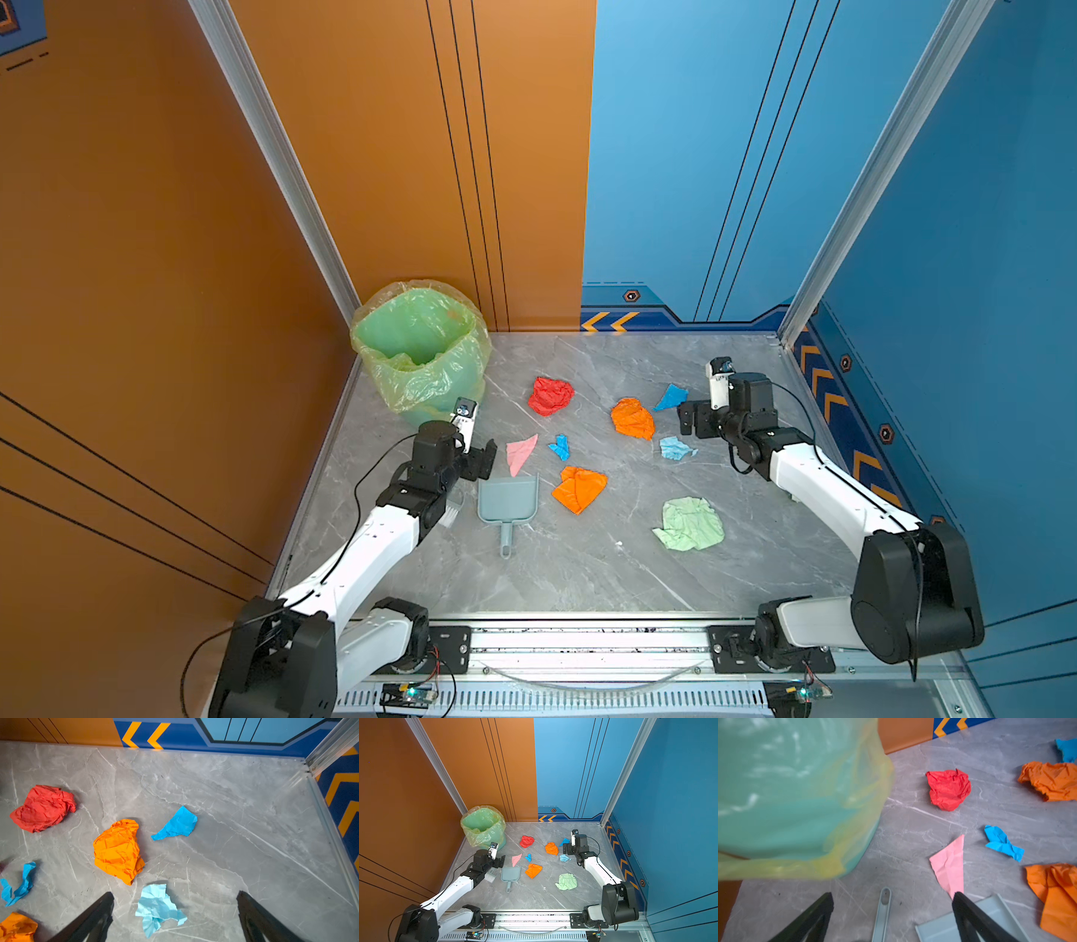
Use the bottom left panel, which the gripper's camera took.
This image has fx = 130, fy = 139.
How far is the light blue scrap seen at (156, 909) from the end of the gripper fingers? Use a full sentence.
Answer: The gap between the jaw tips and the light blue scrap seen at (156, 909) is about 12.7 cm.
